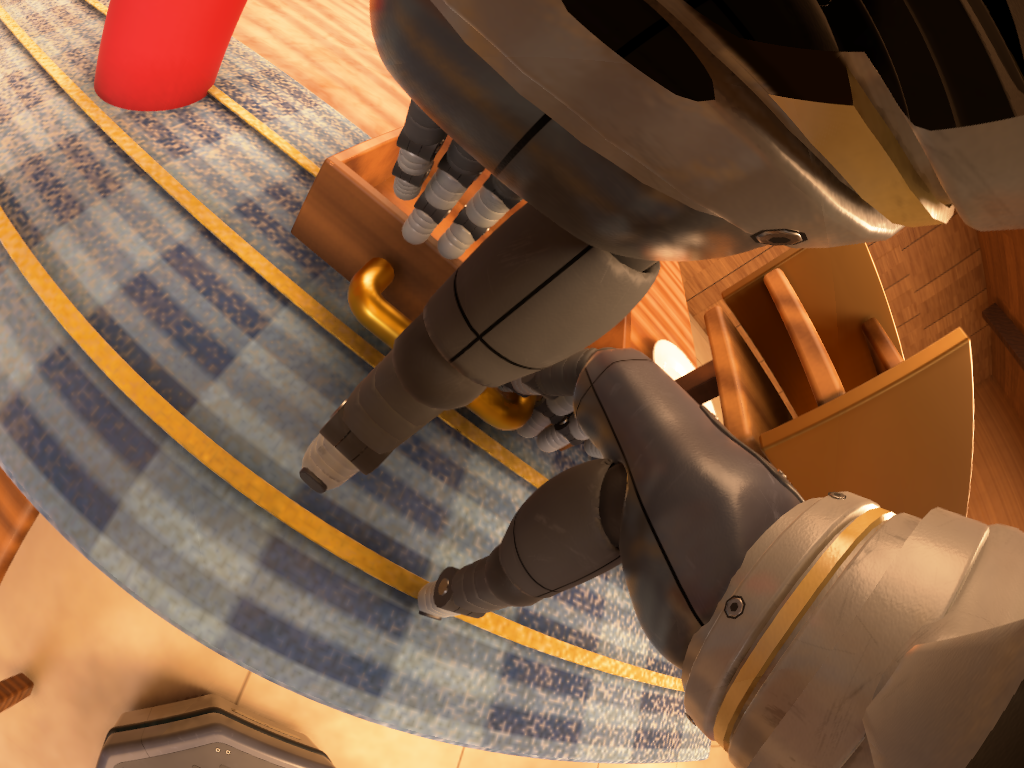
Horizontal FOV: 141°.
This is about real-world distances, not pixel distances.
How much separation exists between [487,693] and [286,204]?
11.30 inches

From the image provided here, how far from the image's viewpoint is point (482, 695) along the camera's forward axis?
158mm

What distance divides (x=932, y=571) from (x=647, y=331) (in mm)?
502

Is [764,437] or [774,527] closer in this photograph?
[774,527]

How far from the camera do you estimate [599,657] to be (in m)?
0.206

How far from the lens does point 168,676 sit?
45.2 cm

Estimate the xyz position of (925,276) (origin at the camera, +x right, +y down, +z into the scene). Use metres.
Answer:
(4.017, -1.044, 2.520)

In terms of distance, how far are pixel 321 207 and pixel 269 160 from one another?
0.082 metres

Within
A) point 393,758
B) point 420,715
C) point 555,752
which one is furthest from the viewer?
point 393,758

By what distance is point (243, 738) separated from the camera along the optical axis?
0.355 m

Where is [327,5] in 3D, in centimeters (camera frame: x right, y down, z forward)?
(-27.5, -56.5, 39.4)

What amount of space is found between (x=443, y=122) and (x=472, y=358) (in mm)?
44

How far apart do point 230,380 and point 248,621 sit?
0.099 metres

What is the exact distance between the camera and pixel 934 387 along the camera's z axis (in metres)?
0.112

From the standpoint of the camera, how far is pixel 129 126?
14.2cm

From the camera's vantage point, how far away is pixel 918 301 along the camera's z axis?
270.3 cm

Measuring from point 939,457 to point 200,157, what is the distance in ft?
1.471

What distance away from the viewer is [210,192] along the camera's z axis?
6.83 inches

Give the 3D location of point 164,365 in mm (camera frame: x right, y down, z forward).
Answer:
(-144, -8, 131)

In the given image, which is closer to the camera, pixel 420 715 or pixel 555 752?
pixel 420 715

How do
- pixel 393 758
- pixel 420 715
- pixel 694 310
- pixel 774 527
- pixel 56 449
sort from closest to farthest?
pixel 774 527, pixel 56 449, pixel 420 715, pixel 393 758, pixel 694 310

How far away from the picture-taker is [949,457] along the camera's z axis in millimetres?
131
